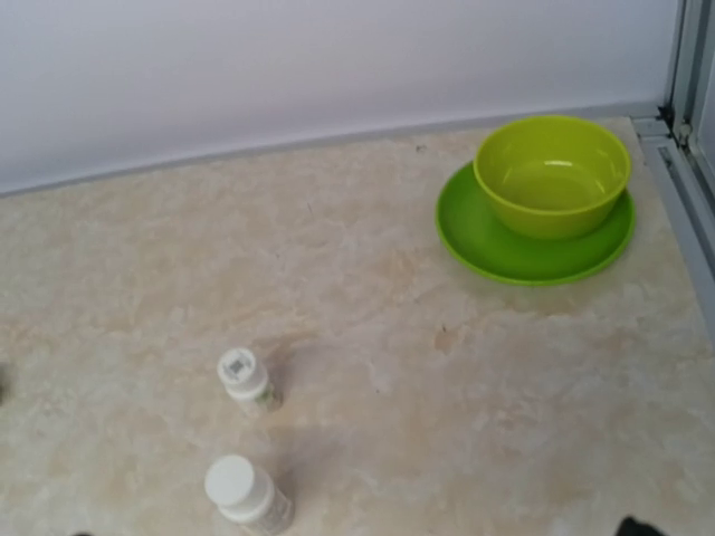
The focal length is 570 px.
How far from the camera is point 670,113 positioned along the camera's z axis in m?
0.502

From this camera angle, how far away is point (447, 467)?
325 millimetres

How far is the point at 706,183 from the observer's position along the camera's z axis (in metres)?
0.458

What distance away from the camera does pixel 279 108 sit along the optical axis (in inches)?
22.95

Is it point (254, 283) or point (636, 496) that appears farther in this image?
point (254, 283)

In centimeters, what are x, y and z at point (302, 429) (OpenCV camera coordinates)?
(-3.2, 10.5, 36.3)

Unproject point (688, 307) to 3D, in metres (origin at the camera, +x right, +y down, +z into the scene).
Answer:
(0.230, 0.027, 0.354)

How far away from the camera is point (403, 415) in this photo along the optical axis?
354 millimetres

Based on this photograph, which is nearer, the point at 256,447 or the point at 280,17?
the point at 256,447

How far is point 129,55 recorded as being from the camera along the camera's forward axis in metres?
0.544

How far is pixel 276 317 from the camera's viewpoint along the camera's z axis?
0.430 metres

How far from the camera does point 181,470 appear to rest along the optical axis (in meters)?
0.361

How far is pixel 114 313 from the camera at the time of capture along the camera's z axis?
0.474m

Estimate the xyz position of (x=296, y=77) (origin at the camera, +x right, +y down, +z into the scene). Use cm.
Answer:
(-5.5, -19.1, 55.3)

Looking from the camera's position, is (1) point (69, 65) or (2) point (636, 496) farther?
(1) point (69, 65)

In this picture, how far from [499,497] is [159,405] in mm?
246

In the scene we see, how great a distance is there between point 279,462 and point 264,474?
0.053 meters

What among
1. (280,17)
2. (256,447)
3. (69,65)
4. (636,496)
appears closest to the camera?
(636,496)

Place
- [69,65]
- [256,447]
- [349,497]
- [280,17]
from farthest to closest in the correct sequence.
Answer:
1. [69,65]
2. [280,17]
3. [256,447]
4. [349,497]

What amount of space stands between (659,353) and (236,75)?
0.458 metres

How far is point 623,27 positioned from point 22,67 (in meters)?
0.621

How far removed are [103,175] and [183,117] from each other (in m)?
0.139

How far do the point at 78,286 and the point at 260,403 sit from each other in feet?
0.848
